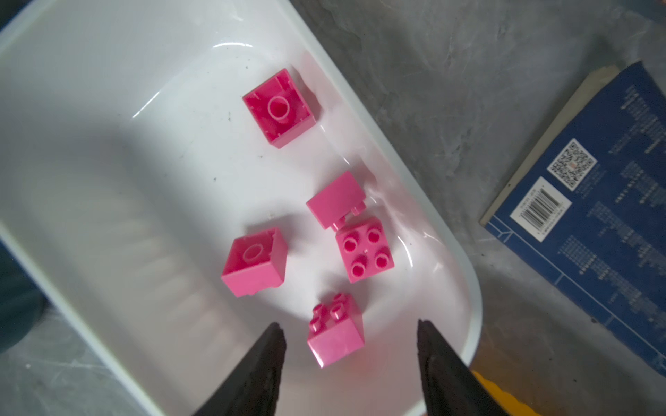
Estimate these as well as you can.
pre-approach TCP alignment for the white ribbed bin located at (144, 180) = left by 14 centimeters, up by 3 centimeters
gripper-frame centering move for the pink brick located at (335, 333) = left by 1 centimeter, down by 5 centimeters
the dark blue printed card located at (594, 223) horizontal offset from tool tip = right by 18 centimeters
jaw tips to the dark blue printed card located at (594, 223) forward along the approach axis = 8 centimeters
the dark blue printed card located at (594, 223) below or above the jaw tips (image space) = above
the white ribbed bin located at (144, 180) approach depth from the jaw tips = 9 centimeters
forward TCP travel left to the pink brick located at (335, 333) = 4 centimeters
